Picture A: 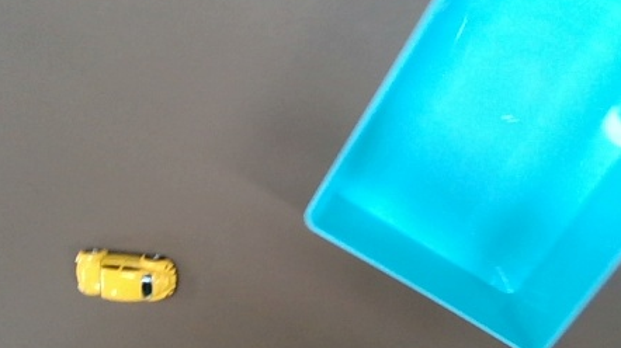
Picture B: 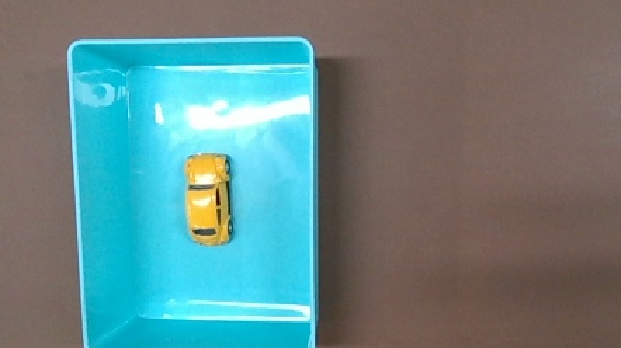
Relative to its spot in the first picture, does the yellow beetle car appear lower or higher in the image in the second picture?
Higher.
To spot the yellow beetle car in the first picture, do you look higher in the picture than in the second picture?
No.
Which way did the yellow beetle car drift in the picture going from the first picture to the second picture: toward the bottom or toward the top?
Toward the top.
